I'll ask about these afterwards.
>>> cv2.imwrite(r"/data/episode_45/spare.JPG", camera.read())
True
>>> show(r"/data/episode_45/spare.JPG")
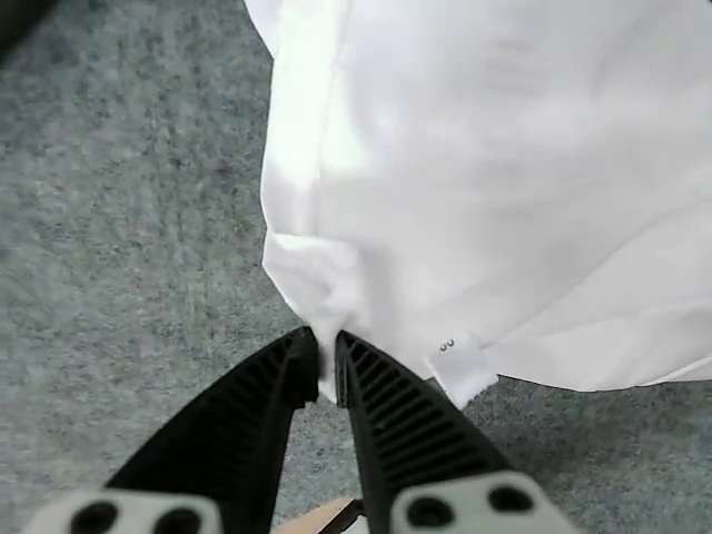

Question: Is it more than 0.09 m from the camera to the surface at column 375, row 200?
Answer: Yes.

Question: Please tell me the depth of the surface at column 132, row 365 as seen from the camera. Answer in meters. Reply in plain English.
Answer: The surface at column 132, row 365 appears at a camera distance of 0.212 m.

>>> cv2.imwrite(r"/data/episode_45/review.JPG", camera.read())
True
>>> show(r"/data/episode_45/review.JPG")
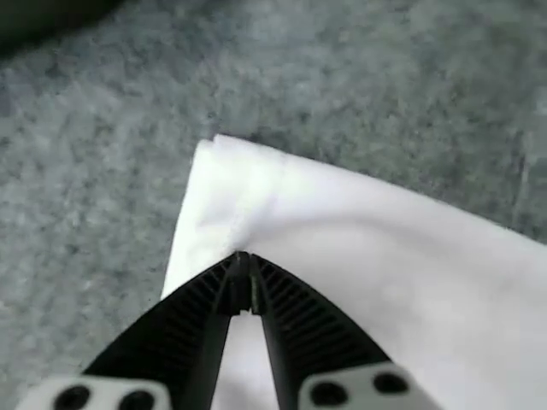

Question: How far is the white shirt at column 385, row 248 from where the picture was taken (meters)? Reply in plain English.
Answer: Judging by eye, the white shirt at column 385, row 248 is 0.118 m from the camera.

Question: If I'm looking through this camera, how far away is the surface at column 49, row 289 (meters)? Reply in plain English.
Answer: Looking through the camera, the surface at column 49, row 289 is about 0.122 m away.

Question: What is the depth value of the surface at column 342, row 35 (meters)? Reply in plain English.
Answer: The surface at column 342, row 35 sits 0.106 m from the camera.

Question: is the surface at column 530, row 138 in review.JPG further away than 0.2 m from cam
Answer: No.

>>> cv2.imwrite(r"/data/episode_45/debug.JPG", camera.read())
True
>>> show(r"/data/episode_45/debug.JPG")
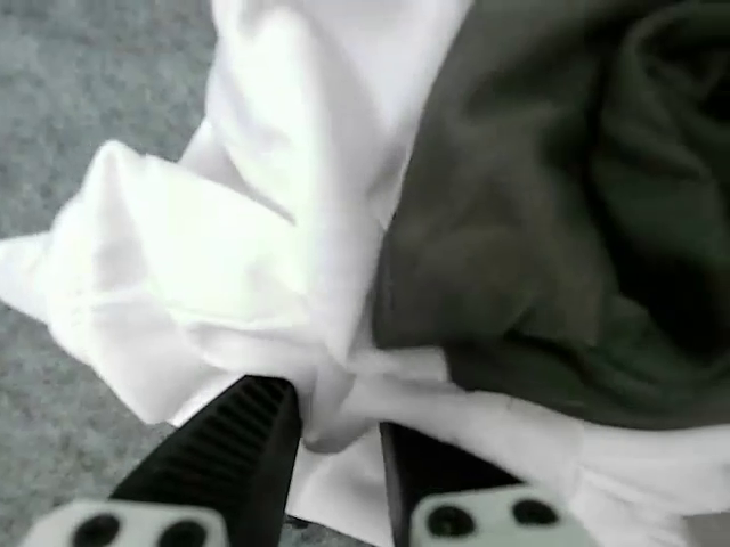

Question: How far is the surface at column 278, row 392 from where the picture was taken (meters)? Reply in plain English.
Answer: The distance between the camera and the surface at column 278, row 392 comes out to 0.108 m.

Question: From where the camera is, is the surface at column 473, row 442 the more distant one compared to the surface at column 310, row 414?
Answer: No.

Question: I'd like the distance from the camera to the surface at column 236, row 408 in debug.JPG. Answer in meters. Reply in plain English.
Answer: The surface at column 236, row 408 in debug.JPG sits 0.101 m from the camera.

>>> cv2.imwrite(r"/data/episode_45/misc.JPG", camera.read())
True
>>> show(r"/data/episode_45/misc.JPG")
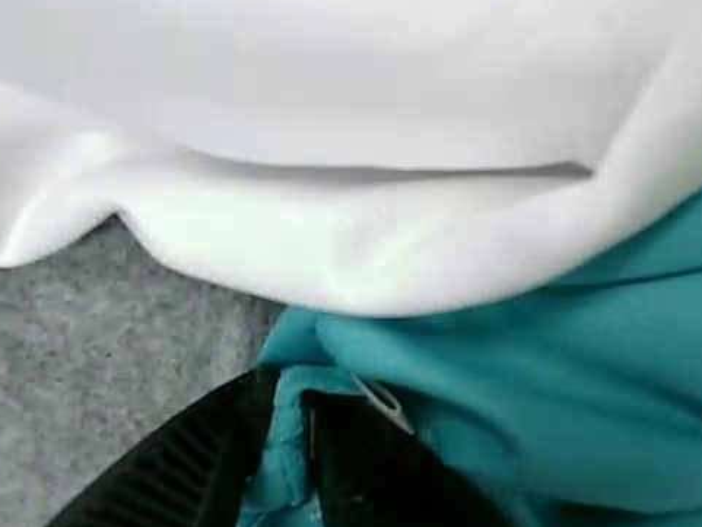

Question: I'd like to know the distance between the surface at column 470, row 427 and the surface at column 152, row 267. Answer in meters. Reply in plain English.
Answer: distance from the surface at column 470, row 427 to the surface at column 152, row 267 is roughly 0.062 m

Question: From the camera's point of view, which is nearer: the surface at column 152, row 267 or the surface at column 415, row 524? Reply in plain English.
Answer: Comparing the surface at column 152, row 267 and the surface at column 415, row 524, the smaller distance from the camera belongs to the surface at column 415, row 524.

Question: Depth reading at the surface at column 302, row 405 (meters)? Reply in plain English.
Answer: The surface at column 302, row 405 appears at a camera distance of 0.115 m.

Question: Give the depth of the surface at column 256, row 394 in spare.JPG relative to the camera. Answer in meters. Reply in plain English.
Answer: The camera is separated from the surface at column 256, row 394 in spare.JPG by 0.104 m.

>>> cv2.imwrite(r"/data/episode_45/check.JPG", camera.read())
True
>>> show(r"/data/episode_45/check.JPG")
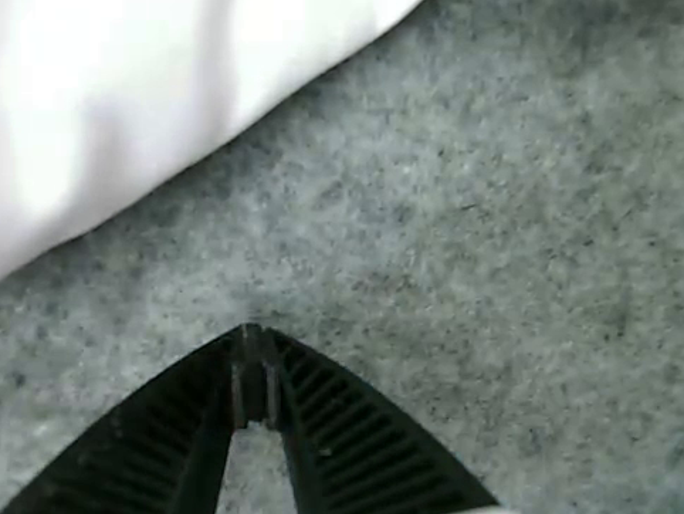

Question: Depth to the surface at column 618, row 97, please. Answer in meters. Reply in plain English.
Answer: Relative to the camera, the surface at column 618, row 97 sits at a depth of 0.123 m.

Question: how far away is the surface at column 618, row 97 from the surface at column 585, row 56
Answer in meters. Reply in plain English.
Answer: The real-world distance between the surface at column 585, row 56 and the surface at column 618, row 97 is approximately 0.010 m.

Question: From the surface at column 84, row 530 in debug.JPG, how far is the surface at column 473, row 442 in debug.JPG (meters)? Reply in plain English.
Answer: The actual distance between the surface at column 84, row 530 in debug.JPG and the surface at column 473, row 442 in debug.JPG is close to 0.062 m.

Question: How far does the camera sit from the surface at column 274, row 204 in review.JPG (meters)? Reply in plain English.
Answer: From where the picture was taken, the surface at column 274, row 204 in review.JPG is about 0.114 m away.

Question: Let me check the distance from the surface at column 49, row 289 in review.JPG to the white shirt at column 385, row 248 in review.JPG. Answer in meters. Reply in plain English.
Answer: The Euclidean distance from the surface at column 49, row 289 in review.JPG to the white shirt at column 385, row 248 in review.JPG measures 0.104 m.

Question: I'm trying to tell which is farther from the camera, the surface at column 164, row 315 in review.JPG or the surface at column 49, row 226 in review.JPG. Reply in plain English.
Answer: As for the surface at column 164, row 315 in review.JPG and the surface at column 49, row 226 in review.JPG, the farther away is the surface at column 49, row 226 in review.JPG.

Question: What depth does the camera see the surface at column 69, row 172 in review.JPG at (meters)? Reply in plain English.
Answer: The surface at column 69, row 172 in review.JPG sits 0.114 m from the camera.

